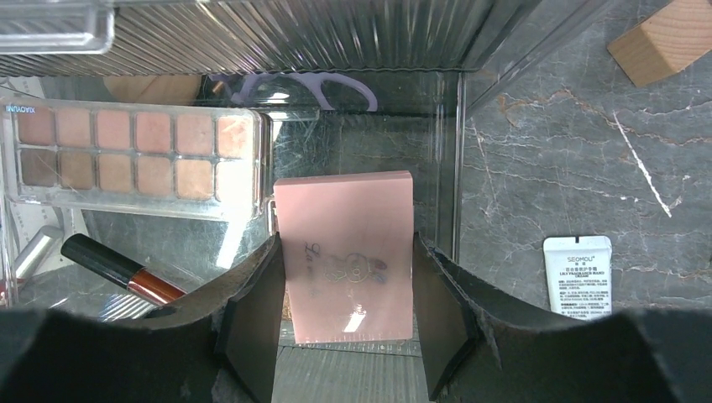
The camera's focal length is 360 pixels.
To place the pink compact located at (343,219) at the black-capped red pencil located at (117,268), the robot would have to move it horizontally to the left in the image.
Moving the brown eyeshadow palette located at (127,156) over to the wooden block located at (663,37) requires a horizontal shift in the frame to the right.
The correct sideways move for the gripper to line up with the white sachet located at (578,274) is to the right.
Vertical direction in the photo, the brown eyeshadow palette located at (127,156) to the pink compact located at (343,219): down.
